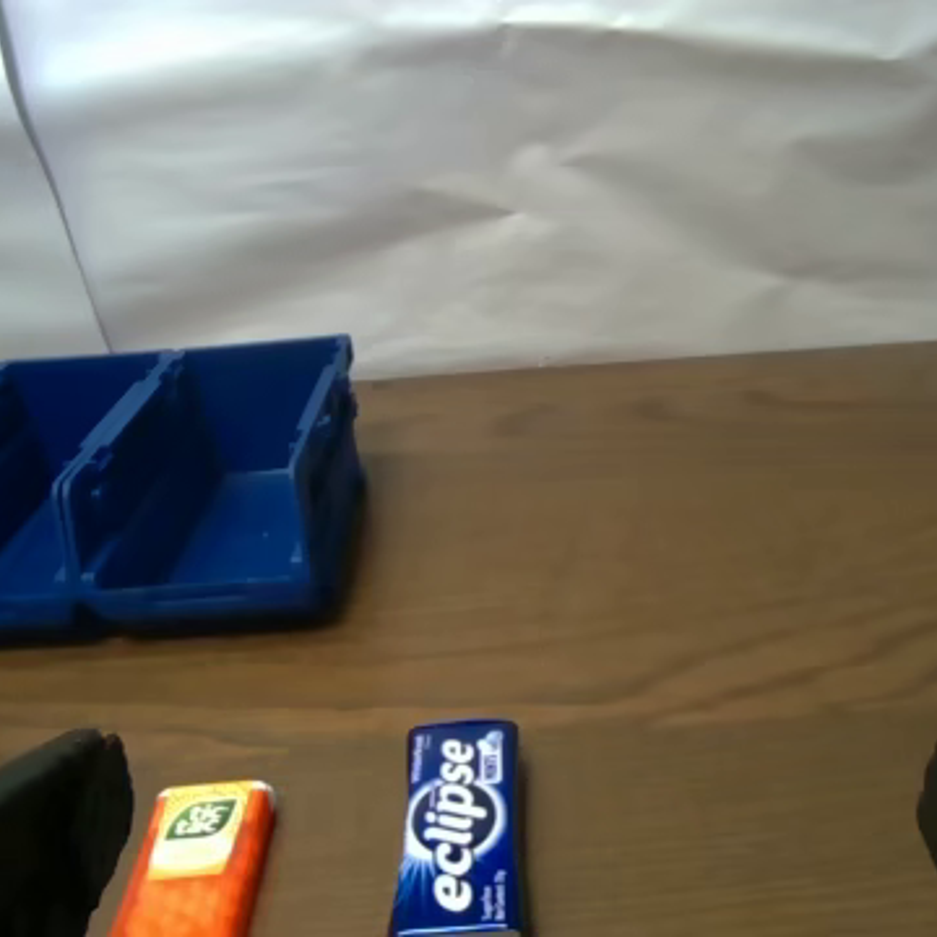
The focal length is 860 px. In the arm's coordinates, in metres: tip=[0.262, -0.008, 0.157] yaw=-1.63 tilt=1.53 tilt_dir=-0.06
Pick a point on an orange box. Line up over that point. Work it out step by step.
Orange box: at (193, 881)
Spot straight below the gripper: below the image
Offset right in the image ≈ -0.115 m
Offset up in the image ≈ 0.088 m
Image right, in the arm's axes = (cos(yaw), sin(yaw)) = (cos(-1.63), sin(-1.63)) = (-0.059, -0.998)
Image up, in the arm's axes = (-sin(yaw), cos(yaw)) = (0.998, -0.059)
Move = offset right * image right + offset up * image up = -0.115 * (-0.059, -0.998) + 0.088 * (0.998, -0.059) = (0.095, 0.110) m
Target = tip + move = (0.262, -0.008) + (0.095, 0.110) = (0.357, 0.102) m
Length of the move = sqrt(0.095^2 + 0.110^2) = 0.145 m
Already lined up (within 0.02 m)? 0.145 >= 0.02, so no
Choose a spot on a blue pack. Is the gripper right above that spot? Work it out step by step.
Blue pack: at (461, 860)
Spot straight below the gripper: below the image
Offset right in the image ≈ -0.032 m
Offset up in the image ≈ 0.089 m
Image right, in the arm's axes = (cos(yaw), sin(yaw)) = (cos(-1.63), sin(-1.63)) = (-0.059, -0.998)
Image up, in the arm's axes = (-sin(yaw), cos(yaw)) = (0.998, -0.059)
Move = offset right * image right + offset up * image up = -0.032 * (-0.059, -0.998) + 0.089 * (0.998, -0.059) = (0.091, 0.027) m
Target = tip + move = (0.262, -0.008) + (0.091, 0.027) = (0.353, 0.019) m
Length of the move = sqrt(0.091^2 + 0.027^2) = 0.095 m
Lined up (within 0.02 m)? 0.095 >= 0.02, so no
